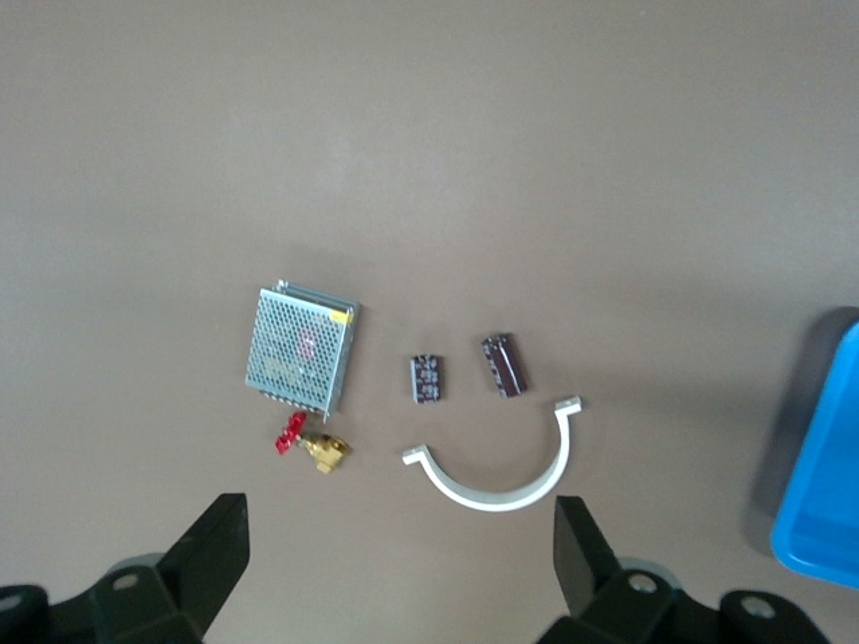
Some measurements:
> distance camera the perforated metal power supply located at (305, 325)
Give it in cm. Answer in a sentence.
Looking through the camera, the perforated metal power supply located at (305, 325) is about 54.4 centimetres away.
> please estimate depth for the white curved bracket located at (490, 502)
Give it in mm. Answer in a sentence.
Seen from the camera, the white curved bracket located at (490, 502) lies at a depth of 563 millimetres.
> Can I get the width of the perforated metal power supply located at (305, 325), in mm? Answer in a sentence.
The perforated metal power supply located at (305, 325) measures 105 millimetres across.
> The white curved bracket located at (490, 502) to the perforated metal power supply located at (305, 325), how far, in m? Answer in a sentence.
A string stretched from the white curved bracket located at (490, 502) to the perforated metal power supply located at (305, 325) would measure 0.275 metres.
